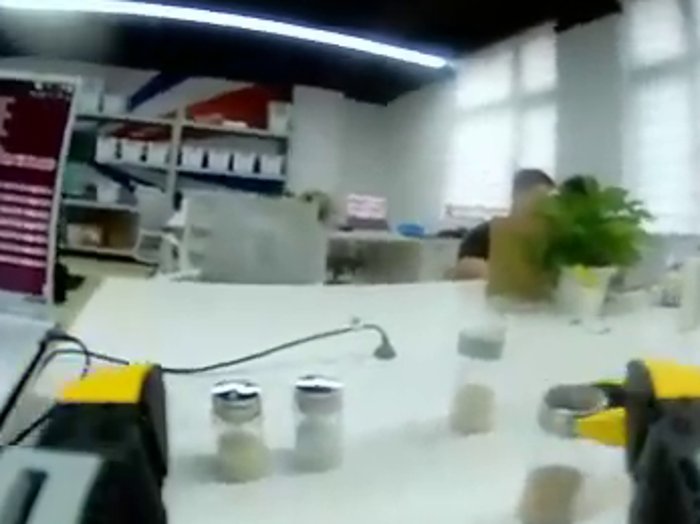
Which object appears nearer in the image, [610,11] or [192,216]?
[192,216]

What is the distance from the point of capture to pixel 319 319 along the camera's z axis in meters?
0.923

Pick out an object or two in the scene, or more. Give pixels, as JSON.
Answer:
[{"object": "cable", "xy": [267, 353]}]

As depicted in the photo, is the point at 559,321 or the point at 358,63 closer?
the point at 559,321

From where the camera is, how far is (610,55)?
92.12 inches

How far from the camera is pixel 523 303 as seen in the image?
113.7 centimetres

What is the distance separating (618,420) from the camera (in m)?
0.228

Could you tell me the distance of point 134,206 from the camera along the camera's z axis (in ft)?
15.339

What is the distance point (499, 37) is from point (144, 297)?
3945mm

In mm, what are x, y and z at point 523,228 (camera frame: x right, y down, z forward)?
(509, -87, 1163)

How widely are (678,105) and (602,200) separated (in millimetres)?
1835

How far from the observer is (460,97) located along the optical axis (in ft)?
13.776

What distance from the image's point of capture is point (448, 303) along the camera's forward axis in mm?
1132

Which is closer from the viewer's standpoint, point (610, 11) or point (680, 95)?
point (680, 95)

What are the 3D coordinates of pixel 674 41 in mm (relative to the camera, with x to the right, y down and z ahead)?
(2087, -1332, 1817)

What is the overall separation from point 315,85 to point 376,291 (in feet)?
15.845

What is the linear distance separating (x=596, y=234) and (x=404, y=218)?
177.98 inches

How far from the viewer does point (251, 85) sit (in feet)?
16.729
